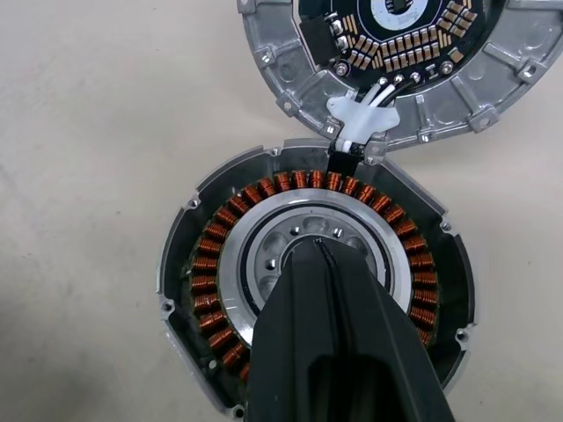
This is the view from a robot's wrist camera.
[INFO] estimated 3D distance, the surface at (260, 273) to the surface at (270, 45): 2.8 inches
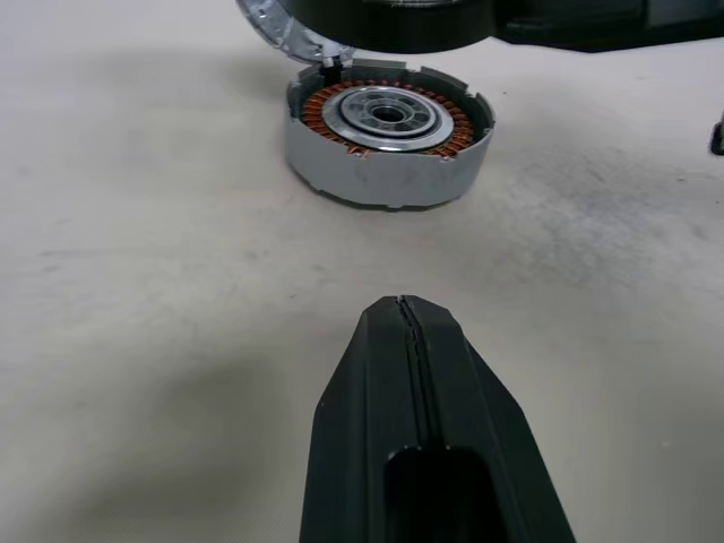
[INFO] estimated 3D distance, the surface at (473, 203) to the surface at (371, 316): 5.0 inches
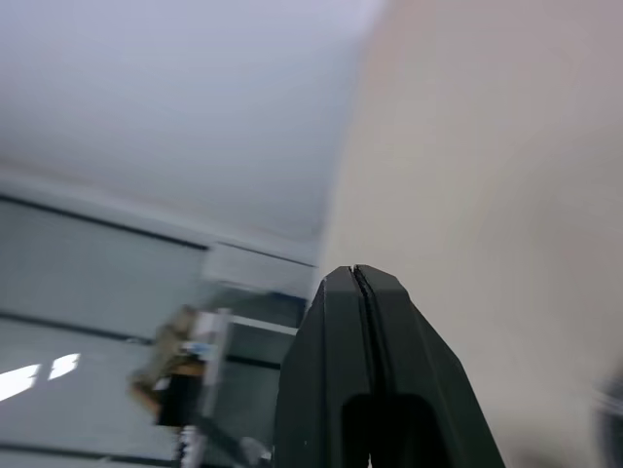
[INFO] estimated 3D distance, the surface at (331, 288) to the surface at (377, 317): 0.5 inches
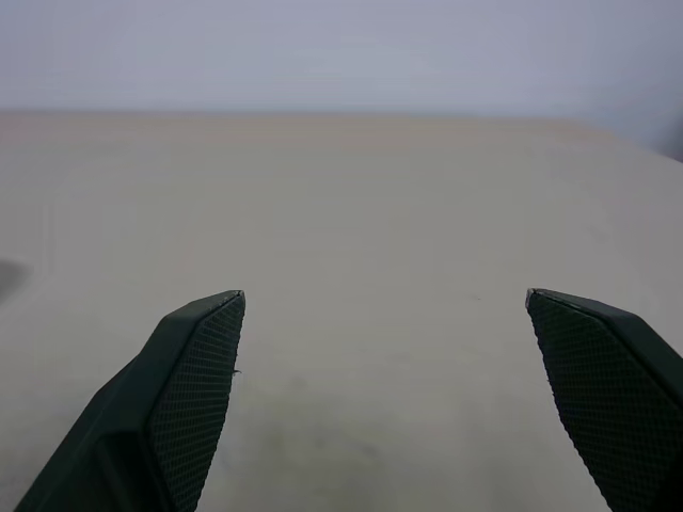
[INFO] estimated 3D distance, the surface at (580, 404) to the surface at (321, 414): 4.1 inches
